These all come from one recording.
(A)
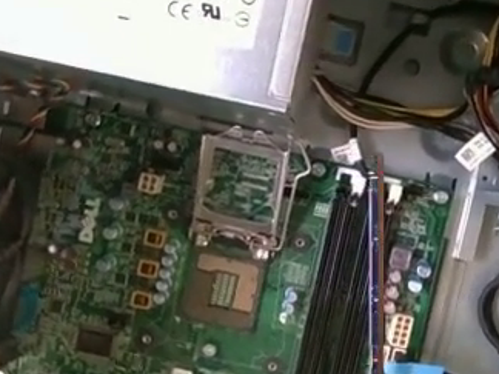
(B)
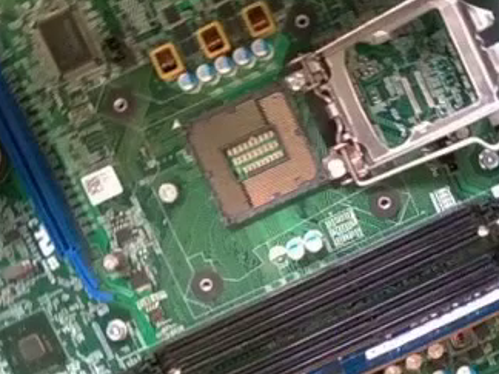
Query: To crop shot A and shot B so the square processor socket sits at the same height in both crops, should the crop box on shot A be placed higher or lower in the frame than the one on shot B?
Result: lower
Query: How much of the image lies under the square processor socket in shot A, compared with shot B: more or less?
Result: less
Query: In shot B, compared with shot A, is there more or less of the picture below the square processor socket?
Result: more
